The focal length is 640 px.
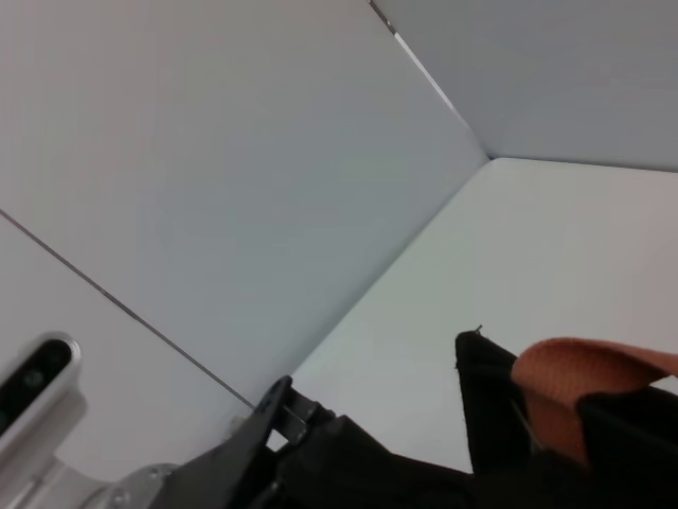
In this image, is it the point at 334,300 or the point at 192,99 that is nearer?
the point at 192,99

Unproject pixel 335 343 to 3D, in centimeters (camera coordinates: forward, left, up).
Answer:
(70.7, 1.2, -9.6)

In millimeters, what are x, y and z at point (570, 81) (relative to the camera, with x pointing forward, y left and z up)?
(541, -188, 146)

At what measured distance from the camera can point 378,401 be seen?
0.584 metres

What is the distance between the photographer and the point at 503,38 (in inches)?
22.05

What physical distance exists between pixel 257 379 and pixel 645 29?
1.673 ft

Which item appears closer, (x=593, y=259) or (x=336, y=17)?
(x=593, y=259)

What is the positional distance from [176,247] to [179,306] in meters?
0.064

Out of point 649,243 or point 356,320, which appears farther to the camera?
point 356,320

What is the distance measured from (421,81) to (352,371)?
0.328 meters

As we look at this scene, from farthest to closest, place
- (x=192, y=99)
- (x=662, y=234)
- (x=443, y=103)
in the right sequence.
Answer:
(x=443, y=103)
(x=192, y=99)
(x=662, y=234)

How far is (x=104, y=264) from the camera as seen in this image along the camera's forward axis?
63.9cm

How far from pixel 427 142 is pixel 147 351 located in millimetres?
384

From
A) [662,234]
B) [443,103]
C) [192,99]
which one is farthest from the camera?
[443,103]

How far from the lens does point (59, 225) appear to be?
61.6 centimetres

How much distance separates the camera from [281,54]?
2.146ft

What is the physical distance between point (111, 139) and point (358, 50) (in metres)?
0.268

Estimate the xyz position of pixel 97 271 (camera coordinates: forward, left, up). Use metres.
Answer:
(0.638, 0.245, -0.016)

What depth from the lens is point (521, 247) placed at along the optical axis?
0.591 m

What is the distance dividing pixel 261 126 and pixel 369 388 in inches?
11.31

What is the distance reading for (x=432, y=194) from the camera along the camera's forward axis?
2.480 feet

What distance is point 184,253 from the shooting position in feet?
2.185

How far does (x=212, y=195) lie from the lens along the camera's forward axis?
66.2 centimetres
